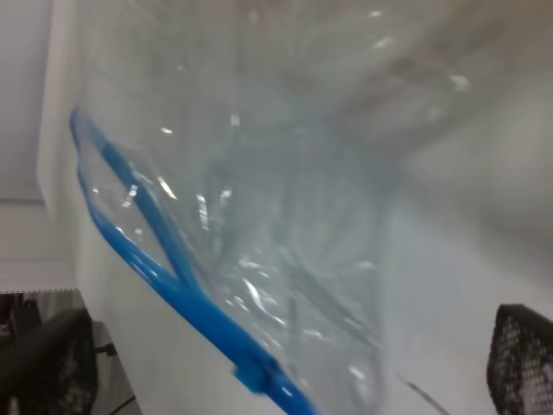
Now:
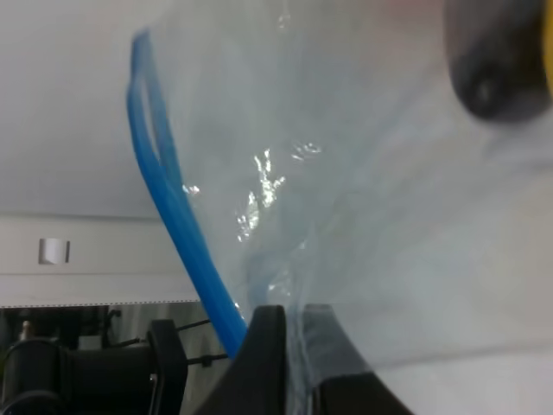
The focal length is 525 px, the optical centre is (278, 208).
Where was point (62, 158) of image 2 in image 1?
out of view
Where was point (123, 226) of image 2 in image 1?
[12, 207]
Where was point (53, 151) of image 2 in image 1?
out of view
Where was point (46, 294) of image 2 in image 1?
out of view
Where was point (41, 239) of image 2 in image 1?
out of view
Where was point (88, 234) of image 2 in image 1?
out of view
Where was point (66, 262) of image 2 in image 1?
out of view
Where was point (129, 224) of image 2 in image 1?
[19, 205]
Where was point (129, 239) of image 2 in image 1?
[20, 221]
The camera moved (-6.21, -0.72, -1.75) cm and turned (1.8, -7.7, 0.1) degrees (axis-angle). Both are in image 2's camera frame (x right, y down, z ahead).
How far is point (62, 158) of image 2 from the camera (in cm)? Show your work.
Match in image 1: out of view, so can't triangulate
Depth by eye ≈ 88.8 cm
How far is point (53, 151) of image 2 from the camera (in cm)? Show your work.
Match in image 1: out of view, so can't triangulate
Depth by eye ≈ 86.9 cm
